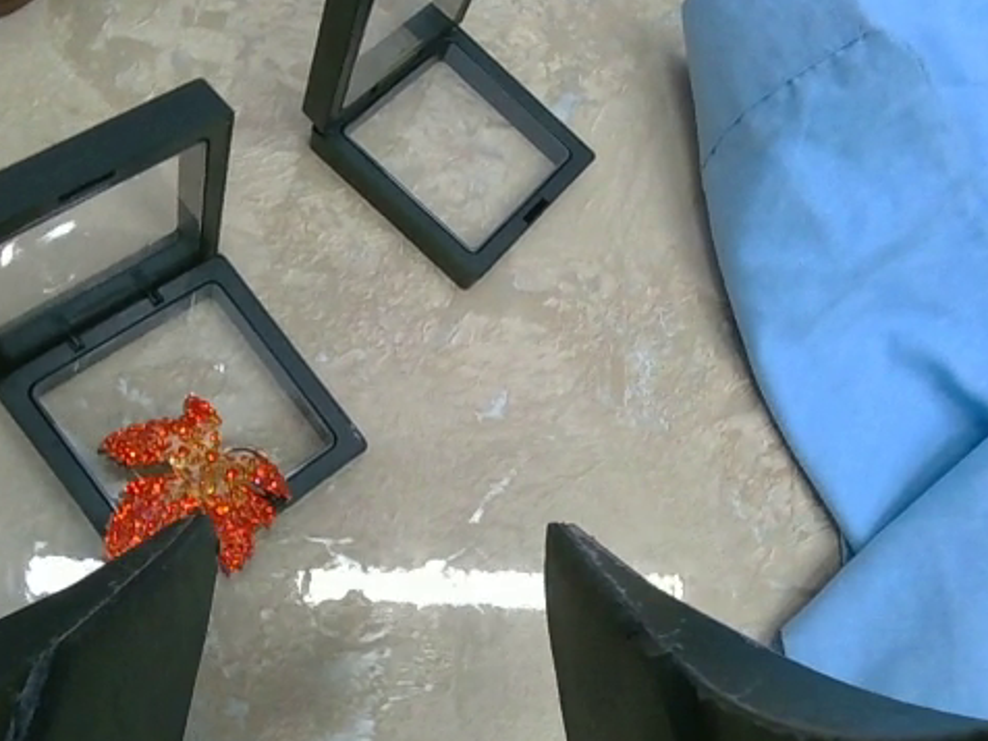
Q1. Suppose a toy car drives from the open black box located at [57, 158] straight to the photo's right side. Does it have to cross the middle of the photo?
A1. Yes.

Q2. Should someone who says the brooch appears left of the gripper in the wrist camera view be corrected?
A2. No.

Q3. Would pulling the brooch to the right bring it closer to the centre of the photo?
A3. Yes.

